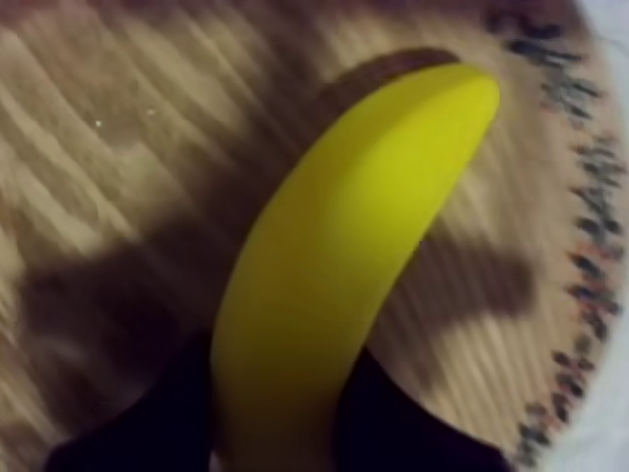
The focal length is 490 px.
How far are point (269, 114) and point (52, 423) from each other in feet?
0.41

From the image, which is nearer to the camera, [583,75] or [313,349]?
[313,349]

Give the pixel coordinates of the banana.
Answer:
(347, 251)

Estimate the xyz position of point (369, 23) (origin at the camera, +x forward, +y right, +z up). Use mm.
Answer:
(118, 15, 55)

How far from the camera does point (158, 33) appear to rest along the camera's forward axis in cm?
11.3

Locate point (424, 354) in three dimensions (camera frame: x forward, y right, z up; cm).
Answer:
(15.2, 3.6, -3.8)

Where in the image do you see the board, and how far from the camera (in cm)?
(45, 163), 11.9 cm

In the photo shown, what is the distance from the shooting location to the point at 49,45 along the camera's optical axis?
109 mm

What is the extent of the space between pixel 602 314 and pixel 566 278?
2.5cm

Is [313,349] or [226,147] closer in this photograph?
[313,349]

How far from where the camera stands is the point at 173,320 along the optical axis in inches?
5.46

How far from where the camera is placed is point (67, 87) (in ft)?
0.37

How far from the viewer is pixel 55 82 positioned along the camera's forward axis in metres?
0.11

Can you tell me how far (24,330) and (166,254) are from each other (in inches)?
2.18

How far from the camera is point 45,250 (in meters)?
0.13

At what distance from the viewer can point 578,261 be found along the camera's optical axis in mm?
146

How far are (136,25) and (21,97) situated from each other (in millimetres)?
38

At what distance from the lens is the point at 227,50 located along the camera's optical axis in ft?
0.39

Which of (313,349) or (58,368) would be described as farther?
(58,368)
